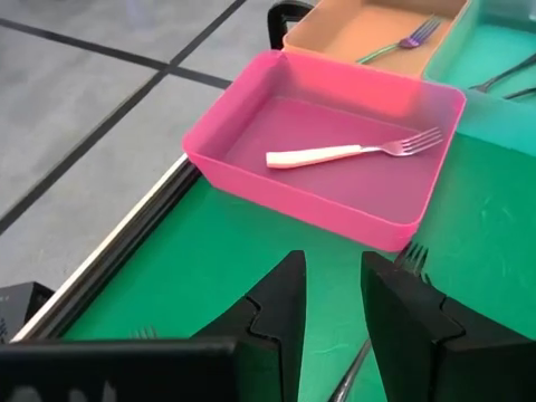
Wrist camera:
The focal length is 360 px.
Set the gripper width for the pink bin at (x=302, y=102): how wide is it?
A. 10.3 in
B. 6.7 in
A
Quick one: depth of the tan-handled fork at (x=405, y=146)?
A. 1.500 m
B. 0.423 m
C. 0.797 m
B
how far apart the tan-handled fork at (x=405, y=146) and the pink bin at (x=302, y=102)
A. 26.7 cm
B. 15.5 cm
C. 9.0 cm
B
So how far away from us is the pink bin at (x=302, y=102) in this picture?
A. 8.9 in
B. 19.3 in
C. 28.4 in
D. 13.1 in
B
